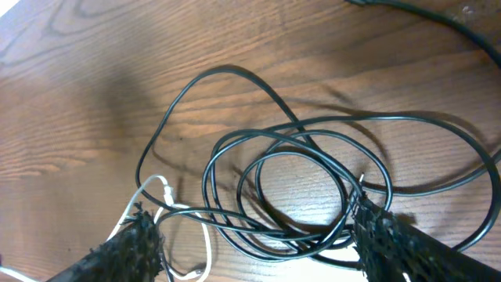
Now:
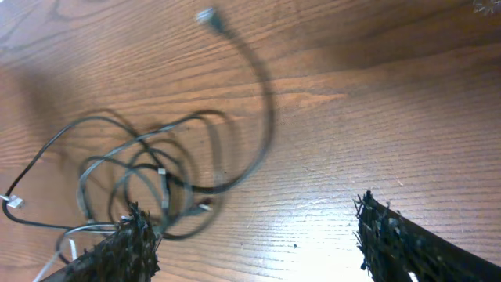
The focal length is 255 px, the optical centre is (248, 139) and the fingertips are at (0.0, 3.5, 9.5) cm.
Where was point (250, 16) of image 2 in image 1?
[238, 29]
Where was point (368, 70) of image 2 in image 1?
[352, 78]
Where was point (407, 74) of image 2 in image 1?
[389, 81]
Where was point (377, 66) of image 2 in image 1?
[360, 74]
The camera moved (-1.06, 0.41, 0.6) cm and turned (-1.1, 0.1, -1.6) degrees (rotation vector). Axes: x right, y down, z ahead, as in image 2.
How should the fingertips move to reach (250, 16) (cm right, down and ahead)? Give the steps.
Same point in image 1: (238, 29)
Lens distortion: small
Without the rotation = (238, 29) rotated by (1.1, -0.1, 1.6) degrees = (241, 23)
Disparity in x = 241 - 250 = -9 px, too small to triangulate
Estimated depth ≈ 26.6 cm
Right of the camera = (x - centre x) · depth / focal length = (250 - 248) · 26.6 / 255 = 0.2 cm
Down from the camera = (y - centre y) · depth / focal length = (16 - 139) · 26.6 / 255 = -12.8 cm
Offset = (right, down, depth) - fingertips = (0.2, -12.8, 26.6) - (0.0, 3.5, 9.5) = (0.2, -16.3, 17.1) cm
Between the fingers? no
